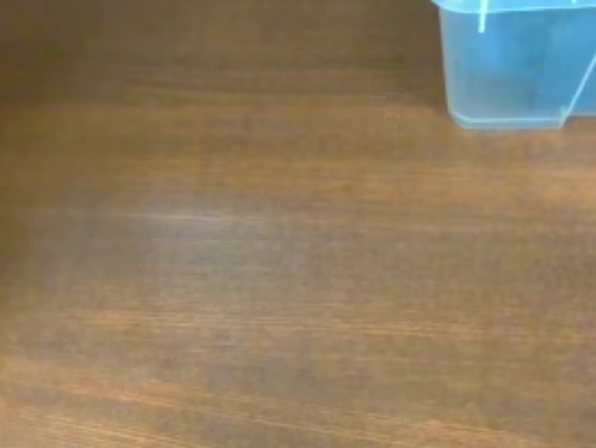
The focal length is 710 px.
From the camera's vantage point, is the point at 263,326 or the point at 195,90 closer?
the point at 263,326

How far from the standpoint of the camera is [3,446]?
1.394ft

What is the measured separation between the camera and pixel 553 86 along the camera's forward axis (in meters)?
0.440

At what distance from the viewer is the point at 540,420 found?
0.386m

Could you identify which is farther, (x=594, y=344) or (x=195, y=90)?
(x=195, y=90)

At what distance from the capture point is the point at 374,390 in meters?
0.407

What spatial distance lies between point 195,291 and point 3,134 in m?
0.220

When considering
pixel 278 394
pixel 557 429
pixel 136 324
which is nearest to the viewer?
pixel 557 429

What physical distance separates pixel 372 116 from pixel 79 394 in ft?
0.878

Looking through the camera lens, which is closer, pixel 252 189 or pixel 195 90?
pixel 252 189

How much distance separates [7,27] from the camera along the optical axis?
0.604m

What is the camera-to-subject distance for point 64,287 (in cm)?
47.2

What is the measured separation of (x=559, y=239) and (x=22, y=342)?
346 mm

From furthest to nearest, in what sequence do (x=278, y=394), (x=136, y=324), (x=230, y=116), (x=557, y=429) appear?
(x=230, y=116), (x=136, y=324), (x=278, y=394), (x=557, y=429)

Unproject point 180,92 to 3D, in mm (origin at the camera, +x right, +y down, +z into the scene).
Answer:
(-90, -99, 537)

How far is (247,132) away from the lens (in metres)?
0.509

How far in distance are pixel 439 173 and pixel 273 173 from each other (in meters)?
0.111

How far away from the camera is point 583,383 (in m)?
0.391

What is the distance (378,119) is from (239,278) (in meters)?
0.148

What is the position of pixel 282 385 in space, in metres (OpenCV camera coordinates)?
(-0.010, 0.095, 0.417)

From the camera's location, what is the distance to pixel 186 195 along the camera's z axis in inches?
19.35

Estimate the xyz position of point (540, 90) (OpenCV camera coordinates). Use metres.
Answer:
(0.148, -0.082, 0.445)

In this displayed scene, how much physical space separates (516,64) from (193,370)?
0.264 meters
